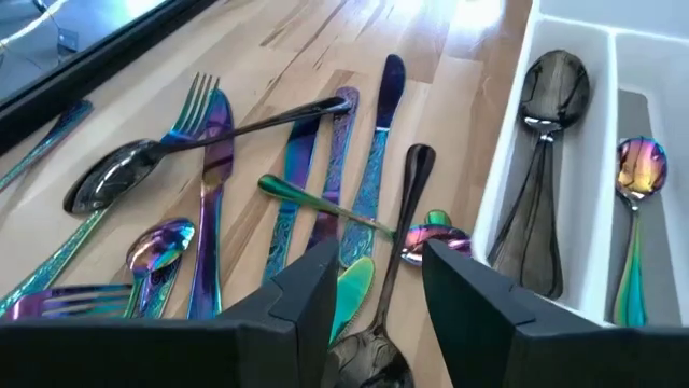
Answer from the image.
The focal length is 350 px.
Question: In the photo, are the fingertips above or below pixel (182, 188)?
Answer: Below

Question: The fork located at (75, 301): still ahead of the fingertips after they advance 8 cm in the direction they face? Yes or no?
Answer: No

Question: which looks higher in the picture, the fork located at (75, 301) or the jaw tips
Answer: The jaw tips

